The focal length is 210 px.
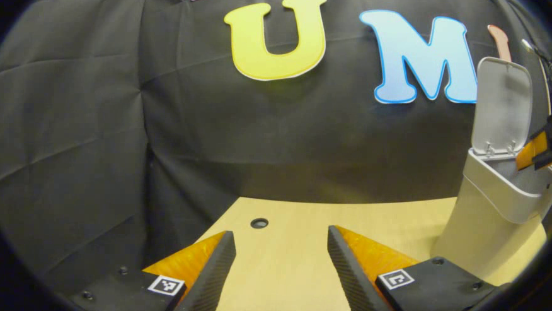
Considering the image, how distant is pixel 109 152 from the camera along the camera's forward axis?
23.71 inches

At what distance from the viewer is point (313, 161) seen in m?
0.615

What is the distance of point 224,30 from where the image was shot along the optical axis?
55.4 cm

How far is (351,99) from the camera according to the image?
52.1 centimetres

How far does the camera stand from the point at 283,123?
604mm

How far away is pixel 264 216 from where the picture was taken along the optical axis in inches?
25.68

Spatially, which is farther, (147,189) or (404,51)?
(147,189)

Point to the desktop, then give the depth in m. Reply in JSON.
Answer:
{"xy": [288, 264], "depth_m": 0.429}

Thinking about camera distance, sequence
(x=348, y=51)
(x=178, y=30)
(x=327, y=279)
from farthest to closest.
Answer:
(x=178, y=30) > (x=348, y=51) > (x=327, y=279)

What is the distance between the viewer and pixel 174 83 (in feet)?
2.238

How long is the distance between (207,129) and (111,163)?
1.442 ft

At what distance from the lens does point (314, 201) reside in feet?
2.213

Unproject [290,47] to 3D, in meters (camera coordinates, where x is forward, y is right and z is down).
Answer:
(0.525, 0.042, -0.366)

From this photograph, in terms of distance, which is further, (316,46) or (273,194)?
(273,194)

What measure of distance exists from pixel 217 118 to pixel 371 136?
50.7 cm

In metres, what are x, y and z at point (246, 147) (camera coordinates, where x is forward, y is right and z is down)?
(0.667, -0.098, -0.031)

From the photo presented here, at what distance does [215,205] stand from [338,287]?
62.2 centimetres

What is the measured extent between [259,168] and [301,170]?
0.475 ft

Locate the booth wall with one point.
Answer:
[80, 120]
